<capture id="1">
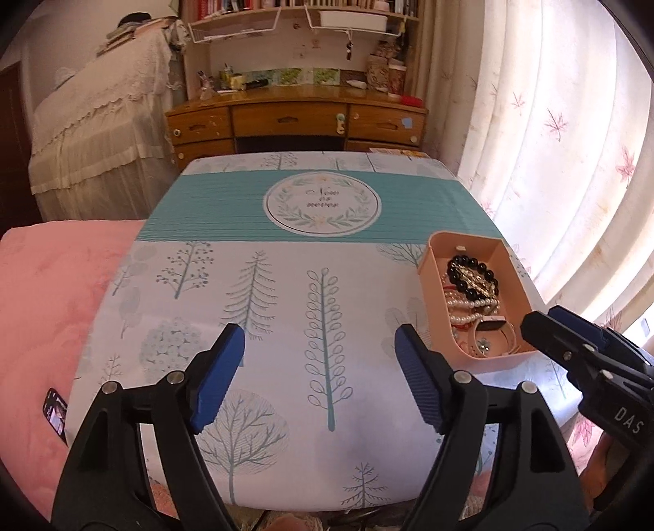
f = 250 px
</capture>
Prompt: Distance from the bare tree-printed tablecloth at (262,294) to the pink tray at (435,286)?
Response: They're about 196 millimetres apart.

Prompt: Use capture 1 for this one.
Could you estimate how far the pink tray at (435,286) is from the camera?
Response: It's roughly 254 millimetres from the lens.

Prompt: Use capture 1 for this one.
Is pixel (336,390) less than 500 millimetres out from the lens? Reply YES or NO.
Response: YES

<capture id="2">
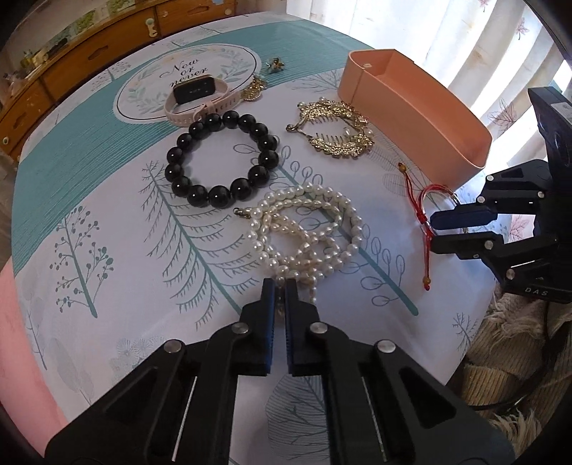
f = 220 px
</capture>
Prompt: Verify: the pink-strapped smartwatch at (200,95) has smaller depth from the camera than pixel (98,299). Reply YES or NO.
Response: NO

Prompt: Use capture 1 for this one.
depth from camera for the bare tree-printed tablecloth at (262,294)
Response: Looks like 287 millimetres.

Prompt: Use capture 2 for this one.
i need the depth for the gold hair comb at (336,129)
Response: 182 millimetres, roughly.

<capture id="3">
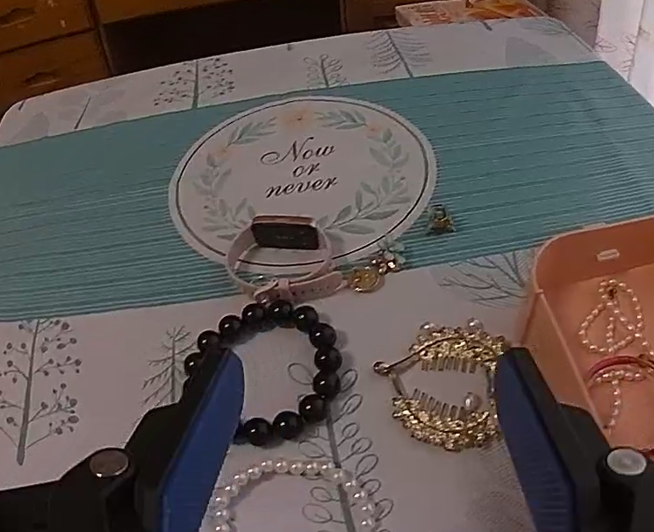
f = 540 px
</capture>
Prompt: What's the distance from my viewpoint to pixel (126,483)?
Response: 77 millimetres from the camera.

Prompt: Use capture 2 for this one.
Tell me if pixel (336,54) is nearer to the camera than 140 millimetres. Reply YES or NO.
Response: NO

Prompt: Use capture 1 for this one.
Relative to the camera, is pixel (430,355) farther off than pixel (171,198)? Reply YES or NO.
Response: NO

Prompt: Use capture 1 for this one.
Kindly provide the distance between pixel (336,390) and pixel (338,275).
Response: roughly 142 millimetres

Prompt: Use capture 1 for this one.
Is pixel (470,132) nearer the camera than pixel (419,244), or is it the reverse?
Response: Pixel (419,244) is in front.

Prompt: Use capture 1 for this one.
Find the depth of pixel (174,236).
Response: It's about 357 millimetres away.

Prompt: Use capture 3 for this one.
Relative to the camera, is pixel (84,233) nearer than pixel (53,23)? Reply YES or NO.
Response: YES

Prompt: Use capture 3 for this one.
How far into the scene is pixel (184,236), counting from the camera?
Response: Its depth is about 372 millimetres.

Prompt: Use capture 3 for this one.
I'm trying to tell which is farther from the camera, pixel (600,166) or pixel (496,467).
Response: Pixel (600,166) is farther.

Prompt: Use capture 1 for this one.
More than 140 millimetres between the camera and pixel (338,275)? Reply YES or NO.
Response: YES

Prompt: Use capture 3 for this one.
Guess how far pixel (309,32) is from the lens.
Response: It's about 1001 millimetres away.

